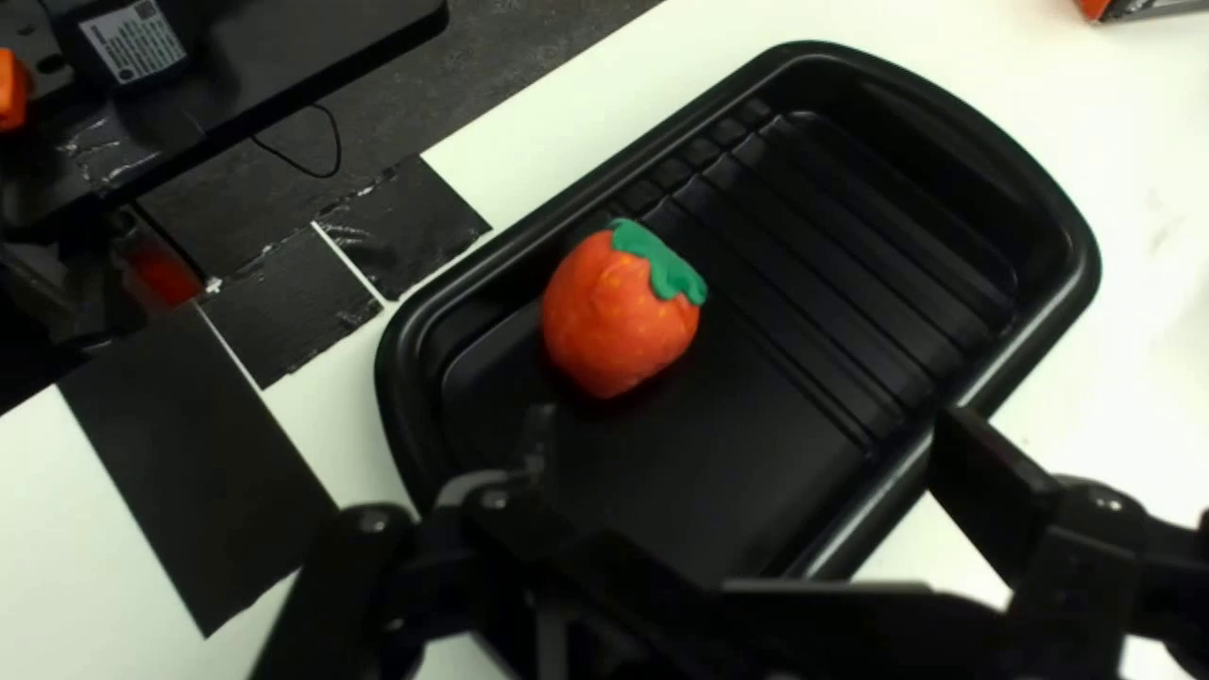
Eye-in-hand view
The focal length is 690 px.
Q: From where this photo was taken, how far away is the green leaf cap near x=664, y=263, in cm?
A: 21.4 centimeters
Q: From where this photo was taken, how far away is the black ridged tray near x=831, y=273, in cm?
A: 26.9 centimeters
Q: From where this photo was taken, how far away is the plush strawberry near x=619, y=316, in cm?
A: 20.9 centimeters
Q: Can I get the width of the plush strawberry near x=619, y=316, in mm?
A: 48 millimeters
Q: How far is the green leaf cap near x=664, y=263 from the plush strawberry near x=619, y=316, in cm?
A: 2.2 centimeters
